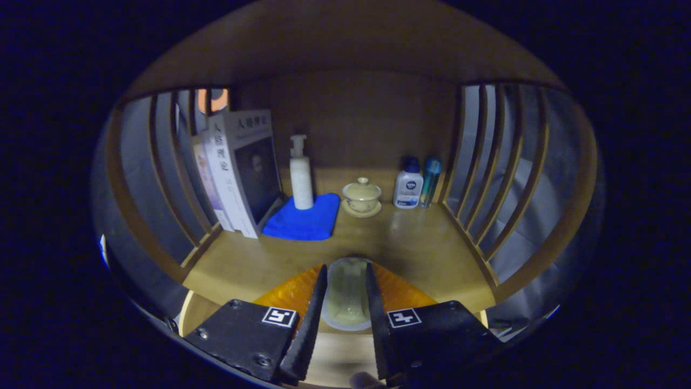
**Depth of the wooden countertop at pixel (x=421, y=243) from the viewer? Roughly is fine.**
approximately 296 mm

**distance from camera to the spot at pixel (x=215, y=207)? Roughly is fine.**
approximately 276 mm

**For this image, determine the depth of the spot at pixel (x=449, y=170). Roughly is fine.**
approximately 364 mm

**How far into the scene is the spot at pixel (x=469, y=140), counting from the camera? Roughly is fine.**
approximately 273 mm

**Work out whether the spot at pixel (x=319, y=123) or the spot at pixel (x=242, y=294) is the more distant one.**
the spot at pixel (x=319, y=123)

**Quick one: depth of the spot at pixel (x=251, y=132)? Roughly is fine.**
approximately 266 mm

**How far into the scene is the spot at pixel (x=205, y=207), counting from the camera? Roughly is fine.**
approximately 266 mm

